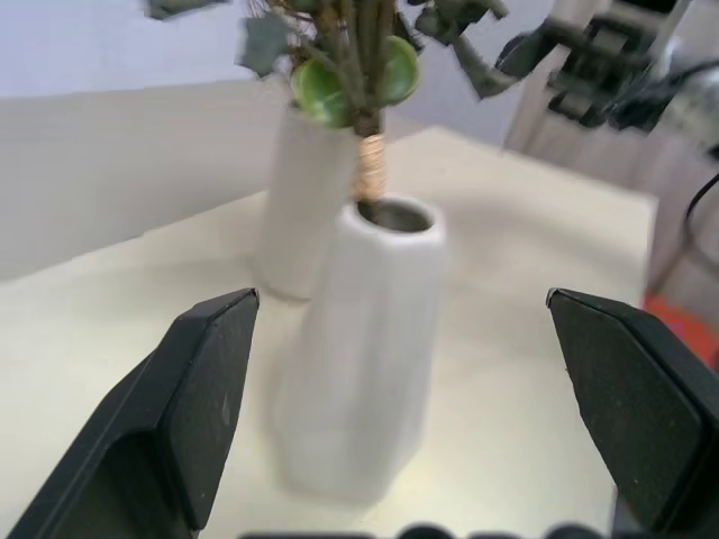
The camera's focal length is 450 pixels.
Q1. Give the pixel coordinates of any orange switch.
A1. Not in this picture

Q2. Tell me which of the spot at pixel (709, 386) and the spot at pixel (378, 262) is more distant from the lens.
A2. spot at pixel (378, 262)

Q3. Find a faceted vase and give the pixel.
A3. (361, 361)

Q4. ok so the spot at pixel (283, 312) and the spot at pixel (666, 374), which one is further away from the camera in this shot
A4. spot at pixel (283, 312)

